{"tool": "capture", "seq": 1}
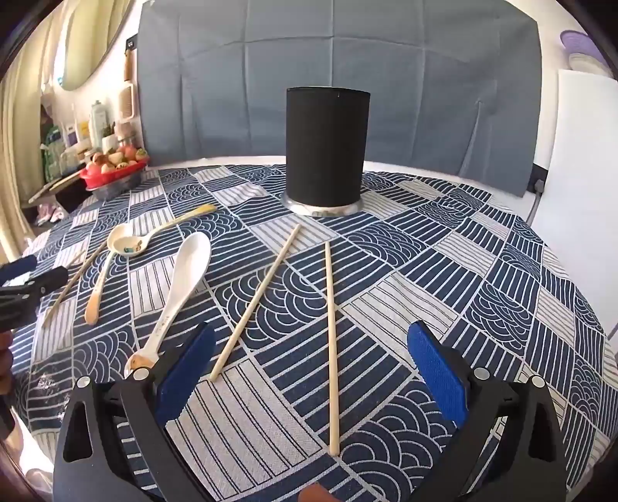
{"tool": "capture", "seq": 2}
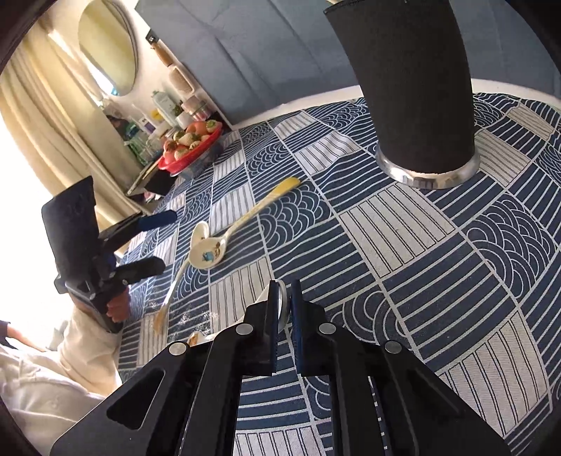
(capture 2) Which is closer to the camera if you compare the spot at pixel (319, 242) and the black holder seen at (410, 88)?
the black holder seen at (410, 88)

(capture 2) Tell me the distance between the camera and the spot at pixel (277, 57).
36.9 cm

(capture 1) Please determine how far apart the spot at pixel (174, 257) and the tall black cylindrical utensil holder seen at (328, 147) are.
20.7 cm

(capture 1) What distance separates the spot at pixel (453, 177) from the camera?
50.1 cm

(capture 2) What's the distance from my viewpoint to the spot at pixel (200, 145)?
39.3 cm

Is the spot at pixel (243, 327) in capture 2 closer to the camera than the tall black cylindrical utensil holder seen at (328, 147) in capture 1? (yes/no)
yes

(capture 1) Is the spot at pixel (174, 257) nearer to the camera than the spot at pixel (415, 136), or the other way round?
the spot at pixel (174, 257)

